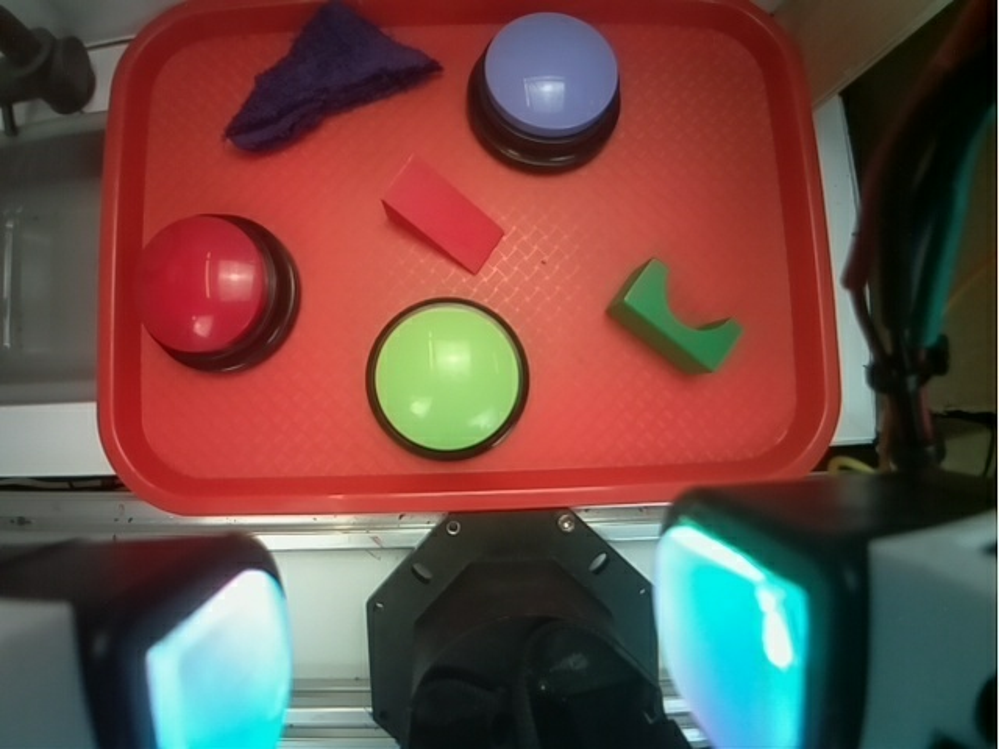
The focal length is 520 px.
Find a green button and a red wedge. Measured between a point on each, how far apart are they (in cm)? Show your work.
Green button: pixel (448, 378), depth ≈ 25.3 cm
Red wedge: pixel (445, 212), depth ≈ 27.4 cm
Offset across the image ≈ 8.8 cm
Depth offset = 27.4 − 25.3 = 2.1 cm
Distance = √(offset across the image² + depth offset²) = √(8.8² + 2.1²) = 9.0 cm
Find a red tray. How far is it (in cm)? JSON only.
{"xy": [782, 236], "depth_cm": 29.8}
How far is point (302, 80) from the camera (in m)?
0.270
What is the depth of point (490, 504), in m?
0.273
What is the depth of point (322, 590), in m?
0.281
